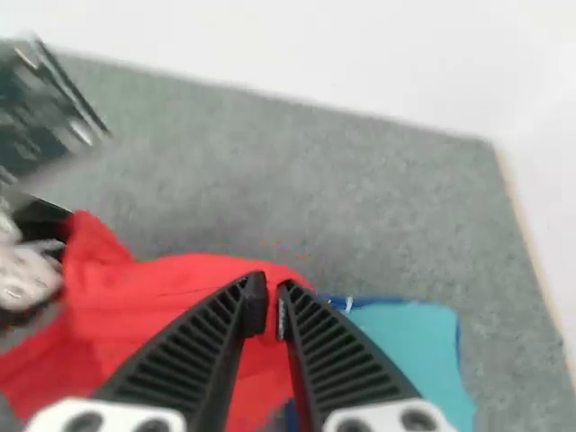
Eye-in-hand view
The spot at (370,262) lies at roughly 45.8 cm from the camera.
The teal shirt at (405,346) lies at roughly 39.1 cm from the camera.
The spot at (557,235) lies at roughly 56.0 cm from the camera.
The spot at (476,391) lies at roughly 42.4 cm from the camera.
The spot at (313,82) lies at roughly 52.5 cm from the camera.
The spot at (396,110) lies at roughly 57.8 cm from the camera.
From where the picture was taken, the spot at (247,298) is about 12.0 cm away.
